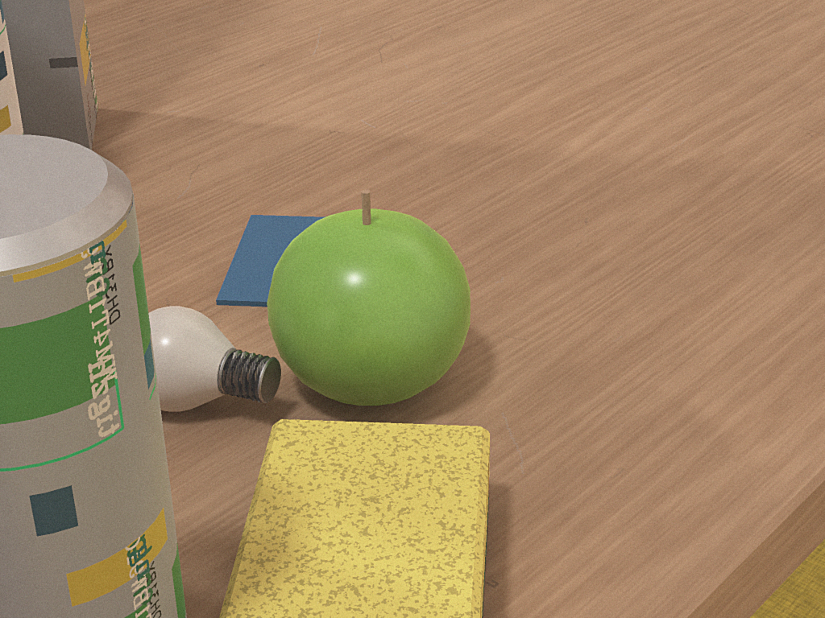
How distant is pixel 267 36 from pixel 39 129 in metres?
0.163

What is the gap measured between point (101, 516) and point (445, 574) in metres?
0.088

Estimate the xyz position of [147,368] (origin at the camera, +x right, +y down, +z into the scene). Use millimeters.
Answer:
(-51, 11, 278)

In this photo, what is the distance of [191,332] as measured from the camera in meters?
0.417

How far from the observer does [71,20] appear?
558 mm

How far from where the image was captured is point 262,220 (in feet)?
1.752

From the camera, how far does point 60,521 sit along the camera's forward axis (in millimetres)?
270

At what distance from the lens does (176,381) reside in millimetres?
414

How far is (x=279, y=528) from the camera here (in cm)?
34.3

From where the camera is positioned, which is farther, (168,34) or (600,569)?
(168,34)

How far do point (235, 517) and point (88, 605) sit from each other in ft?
0.354

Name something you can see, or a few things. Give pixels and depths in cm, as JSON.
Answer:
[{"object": "bulb", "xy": [205, 362], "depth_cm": 41.5}]

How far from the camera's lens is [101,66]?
676 millimetres

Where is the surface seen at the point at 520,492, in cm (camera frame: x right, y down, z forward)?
(3.0, 5.1, 39.6)

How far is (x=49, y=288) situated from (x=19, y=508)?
4.6cm

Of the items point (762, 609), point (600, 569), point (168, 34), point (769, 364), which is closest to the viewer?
point (600, 569)

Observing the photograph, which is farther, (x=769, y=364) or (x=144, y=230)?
(x=144, y=230)

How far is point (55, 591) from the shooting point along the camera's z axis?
277 mm
